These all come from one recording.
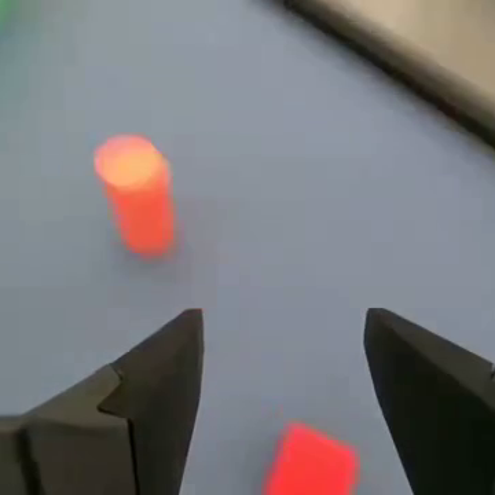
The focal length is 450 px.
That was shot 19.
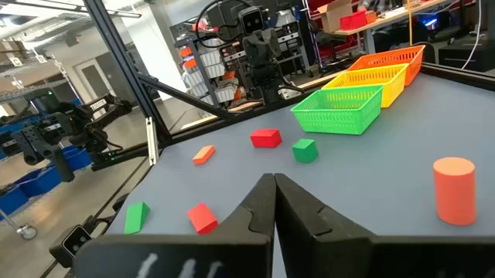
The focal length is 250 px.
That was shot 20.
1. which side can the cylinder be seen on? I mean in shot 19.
left
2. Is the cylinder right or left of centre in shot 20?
right
